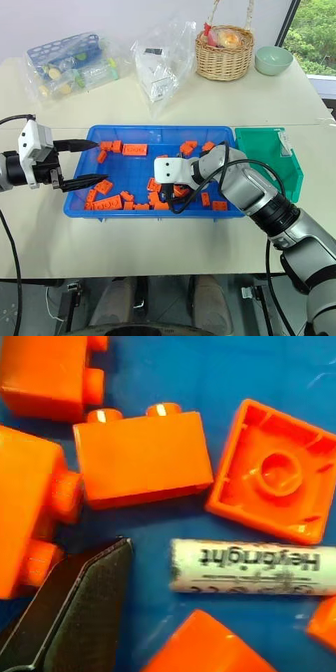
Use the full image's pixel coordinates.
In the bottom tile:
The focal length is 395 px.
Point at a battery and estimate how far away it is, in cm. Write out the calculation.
Location: (257, 567)
Edges: (256, 593), (258, 543)
Span in the image = √((258 − 256)² + (593 − 543)²) = 50 px
Physical span ≈ 1.3 cm
Depth = focal length × physical span ÷ span in the image = 395 × 1.3 ÷ 50 = 10.3 cm
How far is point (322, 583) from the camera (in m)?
0.10
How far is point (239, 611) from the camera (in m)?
0.11
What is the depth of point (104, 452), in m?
0.09
